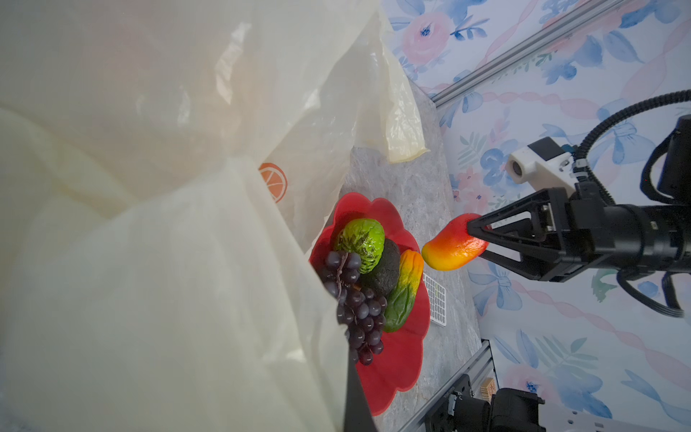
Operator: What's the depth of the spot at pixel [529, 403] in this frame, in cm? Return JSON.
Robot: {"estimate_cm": 39}
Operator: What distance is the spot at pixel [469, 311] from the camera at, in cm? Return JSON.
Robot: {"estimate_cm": 66}
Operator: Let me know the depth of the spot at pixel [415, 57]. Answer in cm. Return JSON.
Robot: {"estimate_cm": 67}
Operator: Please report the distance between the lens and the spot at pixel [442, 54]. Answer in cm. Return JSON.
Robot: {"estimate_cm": 67}
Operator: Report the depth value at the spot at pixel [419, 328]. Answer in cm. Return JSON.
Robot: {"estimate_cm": 38}
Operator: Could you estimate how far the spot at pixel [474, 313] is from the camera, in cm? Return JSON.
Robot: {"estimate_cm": 68}
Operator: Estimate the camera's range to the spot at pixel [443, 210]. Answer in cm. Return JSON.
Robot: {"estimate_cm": 67}
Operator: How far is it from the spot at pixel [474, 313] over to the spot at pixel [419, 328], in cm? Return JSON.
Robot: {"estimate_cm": 40}
